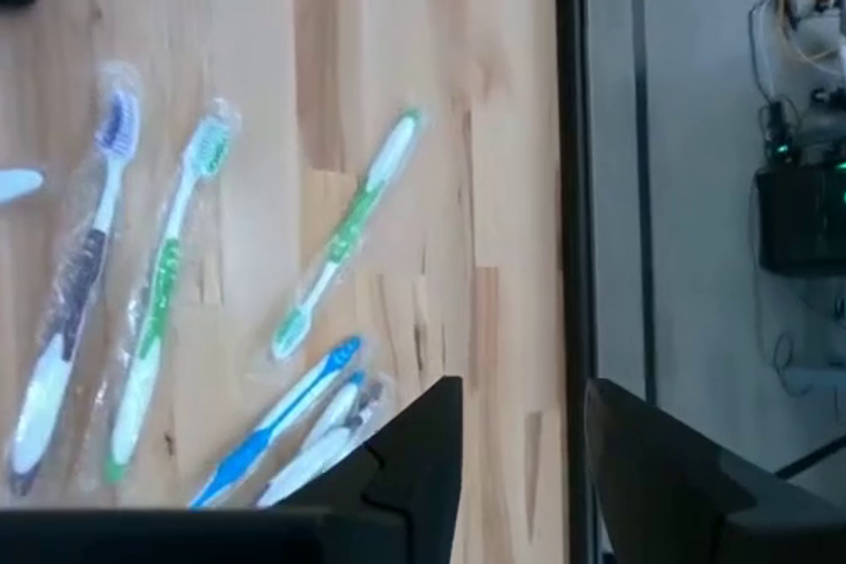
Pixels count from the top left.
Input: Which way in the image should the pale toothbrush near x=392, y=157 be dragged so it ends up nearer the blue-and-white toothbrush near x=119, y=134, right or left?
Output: left
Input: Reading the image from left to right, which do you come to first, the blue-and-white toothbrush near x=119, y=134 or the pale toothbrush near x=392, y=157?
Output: the blue-and-white toothbrush
